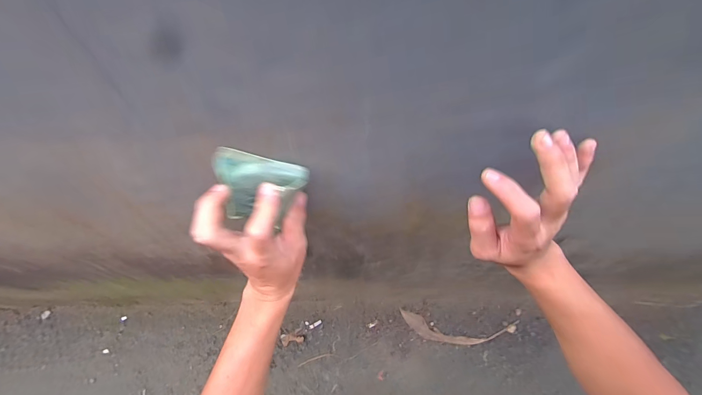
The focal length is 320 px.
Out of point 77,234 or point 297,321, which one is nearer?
point 77,234

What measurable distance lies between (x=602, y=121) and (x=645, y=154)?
6.8 centimetres

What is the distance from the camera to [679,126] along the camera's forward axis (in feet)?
1.121

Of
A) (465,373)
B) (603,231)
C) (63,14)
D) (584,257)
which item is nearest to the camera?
(63,14)

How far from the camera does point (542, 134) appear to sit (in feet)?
0.771

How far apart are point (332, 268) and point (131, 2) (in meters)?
0.474

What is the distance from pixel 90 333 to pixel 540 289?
1.100 metres

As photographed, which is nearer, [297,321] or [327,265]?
[327,265]

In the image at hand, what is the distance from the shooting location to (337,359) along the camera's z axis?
2.753 feet

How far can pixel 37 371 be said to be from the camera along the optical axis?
844 mm

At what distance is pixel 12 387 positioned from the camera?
829mm

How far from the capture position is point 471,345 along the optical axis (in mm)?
877

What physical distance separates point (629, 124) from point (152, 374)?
3.681ft

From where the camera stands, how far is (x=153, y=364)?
2.813 feet

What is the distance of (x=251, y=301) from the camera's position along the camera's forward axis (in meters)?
0.373

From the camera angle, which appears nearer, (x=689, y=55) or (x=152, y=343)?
(x=689, y=55)

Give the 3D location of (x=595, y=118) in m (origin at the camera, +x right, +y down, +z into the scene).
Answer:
(0.335, -0.108, 0.442)

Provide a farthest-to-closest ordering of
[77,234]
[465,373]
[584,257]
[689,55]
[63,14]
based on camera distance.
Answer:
[465,373] > [584,257] > [77,234] > [689,55] > [63,14]

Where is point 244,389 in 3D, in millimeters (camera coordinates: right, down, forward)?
(-112, 201, 338)

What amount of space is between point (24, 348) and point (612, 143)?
1.388 m

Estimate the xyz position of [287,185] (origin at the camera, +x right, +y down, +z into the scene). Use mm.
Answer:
(-58, -11, 296)

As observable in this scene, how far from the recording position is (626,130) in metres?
0.407

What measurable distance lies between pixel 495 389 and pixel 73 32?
3.387 ft
